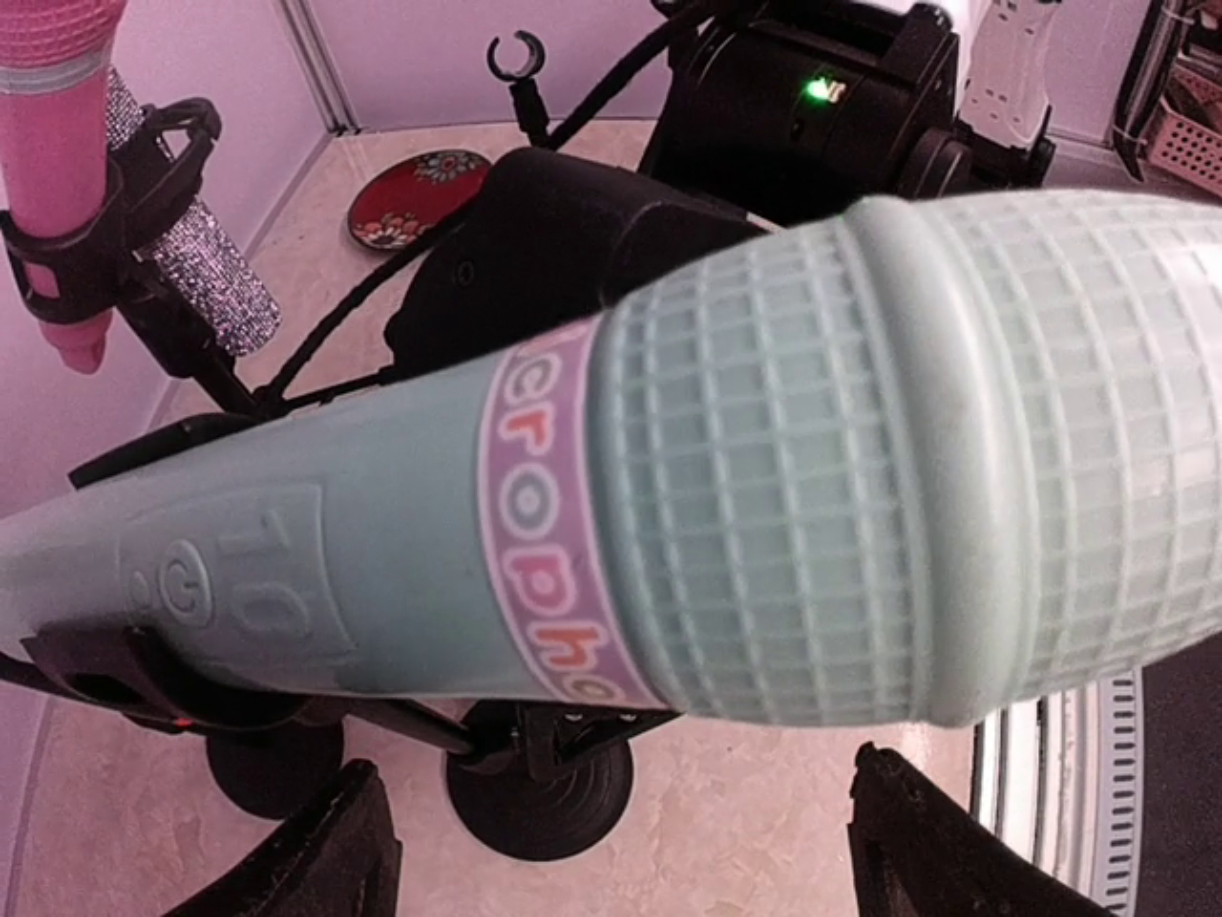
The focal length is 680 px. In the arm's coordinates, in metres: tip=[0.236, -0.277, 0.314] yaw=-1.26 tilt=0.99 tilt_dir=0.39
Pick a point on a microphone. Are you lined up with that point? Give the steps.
Microphone: pixel (79, 119)
Spot straight below the gripper: (684, 811)
Offset right in the picture: about -0.125 m
Offset up in the picture: about 0.131 m
Picture right, in the arm's axes = (cos(yaw), sin(yaw)) = (cos(-1.26), sin(-1.26)) = (0.306, -0.952)
Picture up, in the arm's axes = (-sin(yaw), cos(yaw)) = (0.952, 0.306)
Move = offset right * picture right + offset up * picture up = -0.125 * (0.306, -0.952) + 0.131 * (0.952, 0.306) = (0.086, 0.159) m
Target = tip + move = (0.236, -0.277) + (0.086, 0.159) = (0.322, -0.118) m
Distance to move = sqrt(0.086^2 + 0.159^2) = 0.181 m
Lined up (within 0.02 m)? 0.181 >= 0.02, so no
